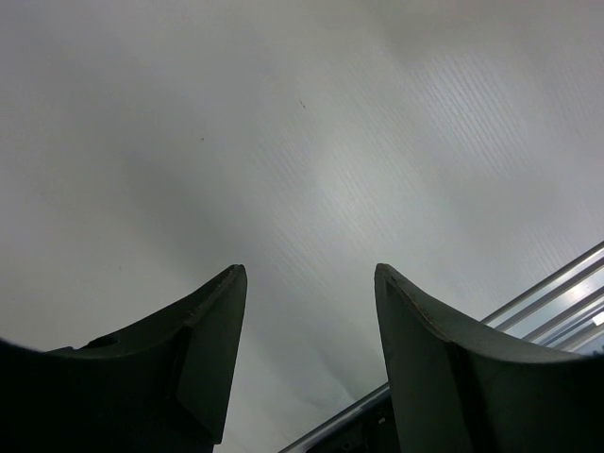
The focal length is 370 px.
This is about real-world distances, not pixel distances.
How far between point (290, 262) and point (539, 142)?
244 millimetres

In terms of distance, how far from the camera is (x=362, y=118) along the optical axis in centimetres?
30.3

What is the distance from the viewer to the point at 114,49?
10.82 inches

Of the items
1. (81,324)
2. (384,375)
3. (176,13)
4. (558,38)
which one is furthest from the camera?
(384,375)

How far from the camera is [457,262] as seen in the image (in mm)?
350

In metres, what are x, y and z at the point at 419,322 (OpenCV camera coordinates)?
(0.027, 0.023, 0.087)

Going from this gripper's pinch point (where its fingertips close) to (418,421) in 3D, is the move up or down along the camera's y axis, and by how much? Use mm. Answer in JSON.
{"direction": "down", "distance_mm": 28}

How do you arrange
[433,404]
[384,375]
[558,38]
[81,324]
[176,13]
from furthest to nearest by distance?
[384,375], [81,324], [558,38], [176,13], [433,404]

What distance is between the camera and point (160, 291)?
0.34 metres

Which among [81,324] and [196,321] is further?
[81,324]

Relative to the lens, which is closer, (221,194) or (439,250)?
(221,194)

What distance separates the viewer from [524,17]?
0.944 ft

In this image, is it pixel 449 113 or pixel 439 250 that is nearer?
pixel 449 113

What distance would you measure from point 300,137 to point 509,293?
0.845ft

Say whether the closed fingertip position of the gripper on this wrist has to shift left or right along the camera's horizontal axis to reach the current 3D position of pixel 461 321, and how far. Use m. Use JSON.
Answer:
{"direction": "right", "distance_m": 0.036}

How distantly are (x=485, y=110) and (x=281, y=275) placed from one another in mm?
227

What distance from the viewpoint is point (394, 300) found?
0.11 m

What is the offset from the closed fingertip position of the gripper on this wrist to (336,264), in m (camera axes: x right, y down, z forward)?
(0.026, 0.016, 0.193)

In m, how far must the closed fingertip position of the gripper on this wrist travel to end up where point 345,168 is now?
0.18

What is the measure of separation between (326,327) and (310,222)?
109mm

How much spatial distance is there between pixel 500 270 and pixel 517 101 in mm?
156

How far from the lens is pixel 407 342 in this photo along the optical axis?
0.10 metres

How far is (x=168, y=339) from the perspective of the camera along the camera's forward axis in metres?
0.08

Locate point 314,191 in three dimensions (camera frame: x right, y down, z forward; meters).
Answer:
(0.007, -0.031, 0.319)

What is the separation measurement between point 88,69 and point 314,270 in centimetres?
24.5

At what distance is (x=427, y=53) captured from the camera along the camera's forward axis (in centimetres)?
29.1

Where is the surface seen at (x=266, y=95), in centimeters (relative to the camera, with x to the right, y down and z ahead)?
(-3.2, -10.5, 29.3)
